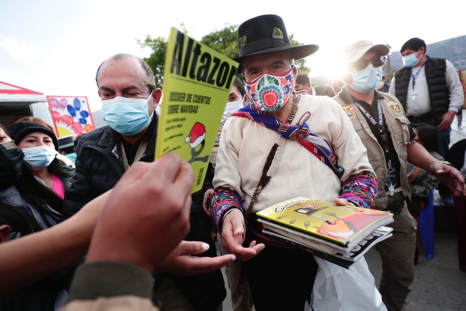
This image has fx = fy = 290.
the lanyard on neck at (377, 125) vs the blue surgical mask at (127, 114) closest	the blue surgical mask
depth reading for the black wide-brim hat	0.87 meters
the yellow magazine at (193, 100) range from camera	0.49 meters
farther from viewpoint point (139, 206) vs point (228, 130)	point (228, 130)
